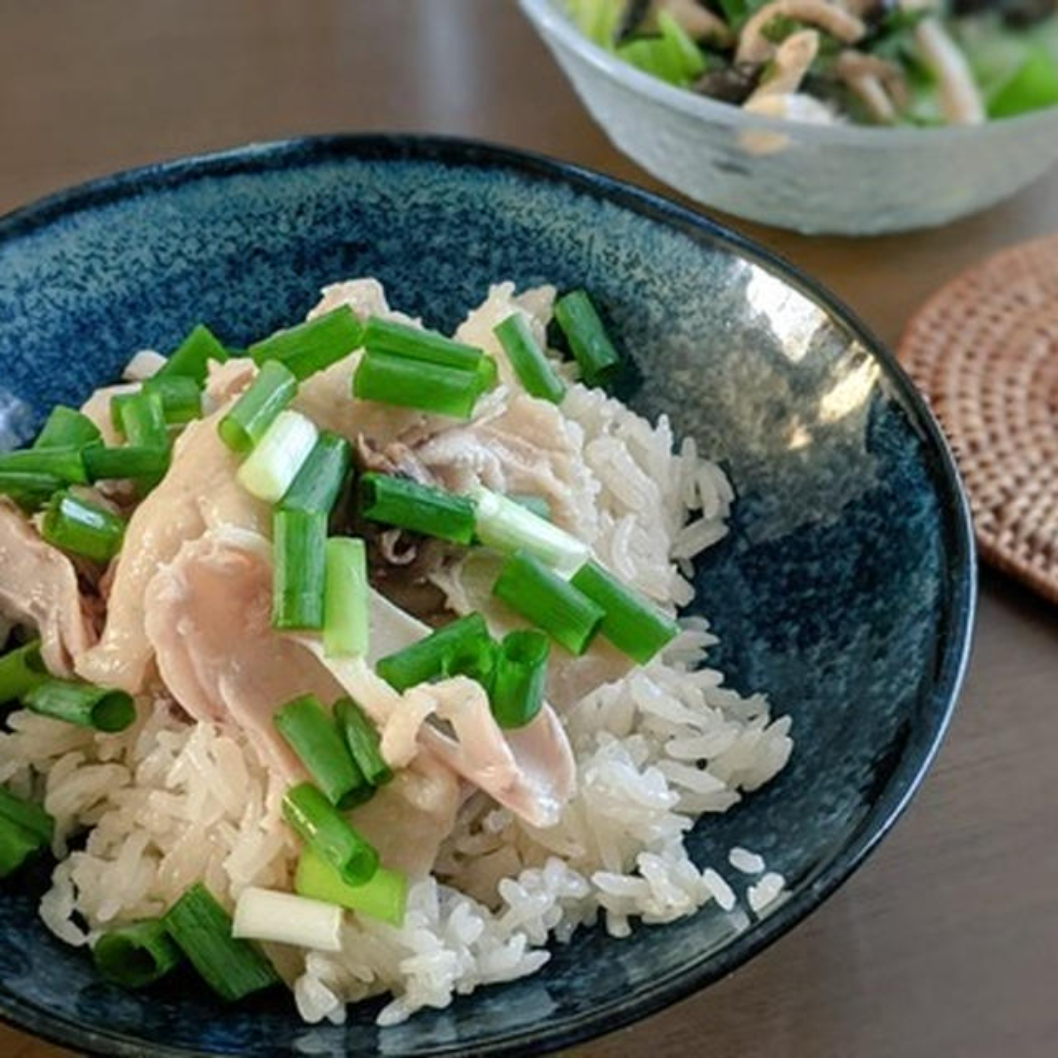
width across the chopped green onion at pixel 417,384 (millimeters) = 7
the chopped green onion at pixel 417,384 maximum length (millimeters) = 19
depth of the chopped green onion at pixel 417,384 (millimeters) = 408
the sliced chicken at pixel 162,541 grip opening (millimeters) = 20
